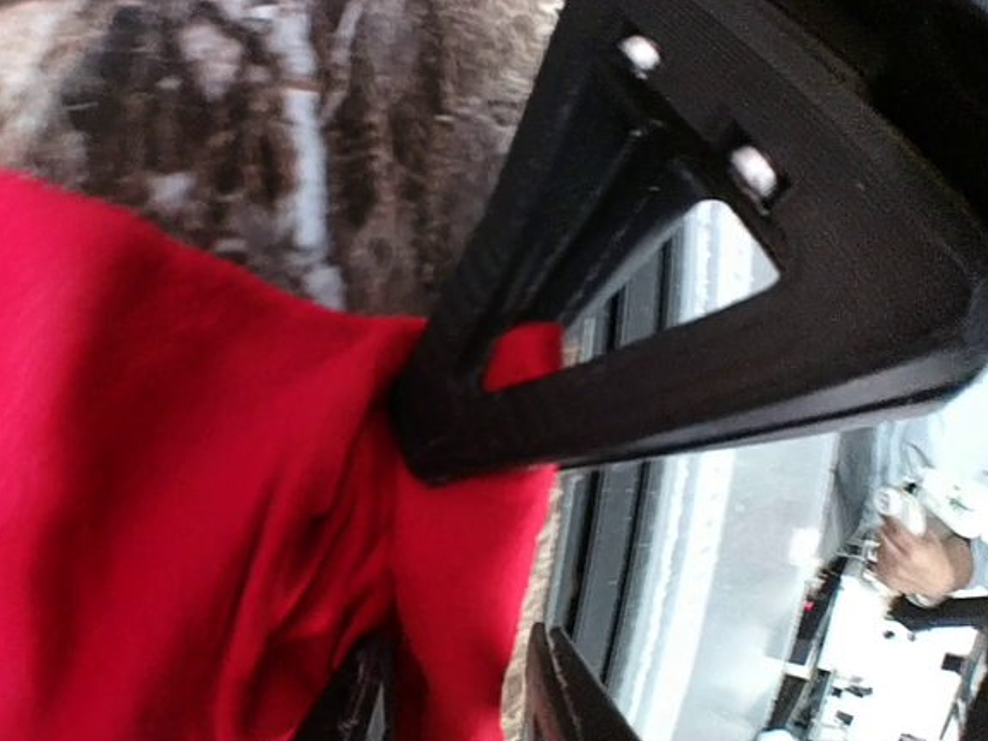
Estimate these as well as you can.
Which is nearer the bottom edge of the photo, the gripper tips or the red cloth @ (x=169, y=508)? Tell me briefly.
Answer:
The gripper tips are closer to the bottom edge than the red cloth @ (x=169, y=508).
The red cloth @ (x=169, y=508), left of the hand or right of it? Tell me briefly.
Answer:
Aligning the TCP with the red cloth @ (x=169, y=508) requires a shift to the left.
